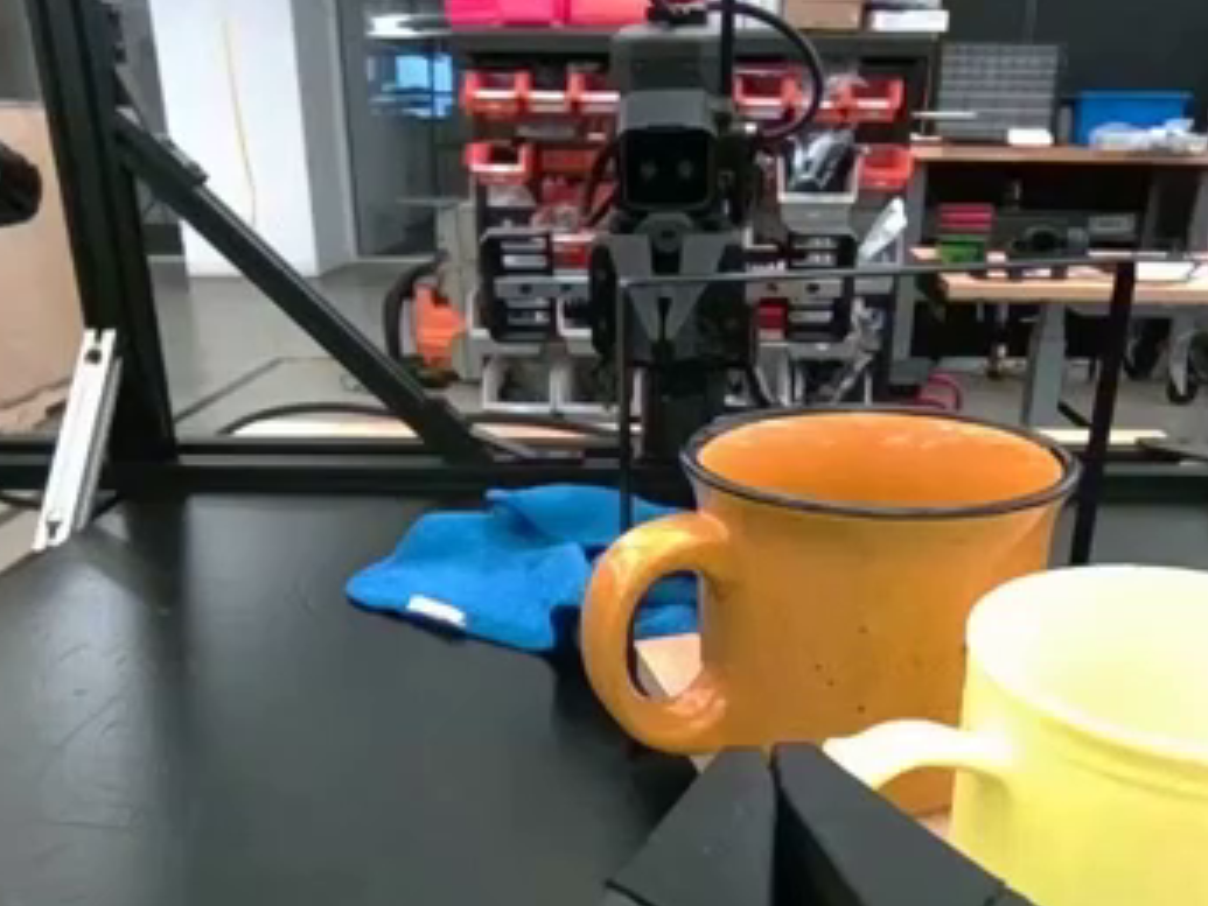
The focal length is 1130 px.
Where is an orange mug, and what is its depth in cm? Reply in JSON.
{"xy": [838, 505], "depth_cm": 28.7}
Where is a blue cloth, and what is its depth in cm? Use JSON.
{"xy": [488, 571], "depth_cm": 58.5}
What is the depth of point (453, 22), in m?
2.136
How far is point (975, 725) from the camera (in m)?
0.214
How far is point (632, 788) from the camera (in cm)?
41.6
